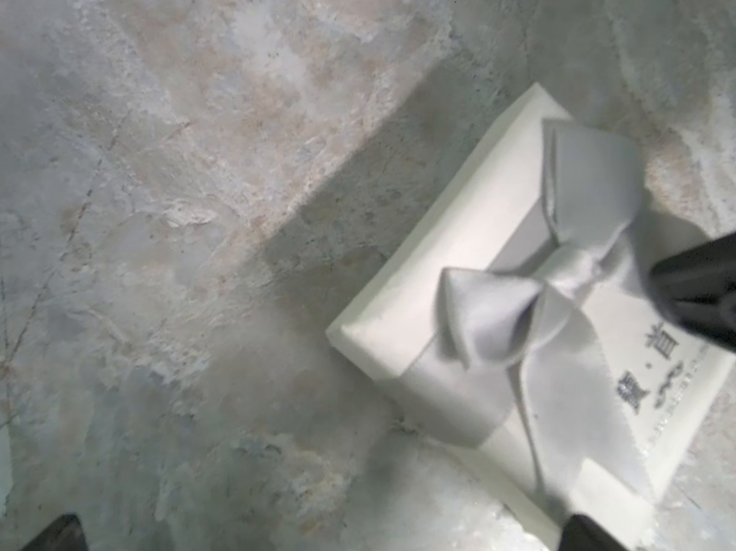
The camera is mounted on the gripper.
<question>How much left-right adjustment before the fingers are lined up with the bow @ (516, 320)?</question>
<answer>From here, 1.5 in right.</answer>
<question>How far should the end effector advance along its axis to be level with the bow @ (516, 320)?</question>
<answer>0.6 in along the approach axis.</answer>
